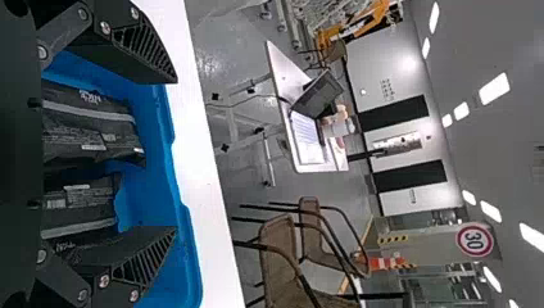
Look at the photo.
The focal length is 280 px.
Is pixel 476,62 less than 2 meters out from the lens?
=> No.
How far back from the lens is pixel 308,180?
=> The distance between the lens and pixel 308,180 is 3.48 meters.
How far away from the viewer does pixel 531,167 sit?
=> Looking through the camera, pixel 531,167 is about 3.73 meters away.
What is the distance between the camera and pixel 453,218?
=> Relative to the camera, pixel 453,218 sits at a depth of 7.98 meters.
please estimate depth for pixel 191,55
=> In this image, the depth of pixel 191,55 is roughly 0.56 meters.
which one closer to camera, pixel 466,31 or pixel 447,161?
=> Weighing pixel 466,31 against pixel 447,161 for camera distance, the nearer is pixel 466,31.
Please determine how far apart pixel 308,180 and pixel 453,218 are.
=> Measured in 3D, the distance from pixel 308,180 to pixel 453,218 is 6.71 meters.
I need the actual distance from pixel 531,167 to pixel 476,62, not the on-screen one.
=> The distance from pixel 531,167 to pixel 476,62 is 1.99 meters.
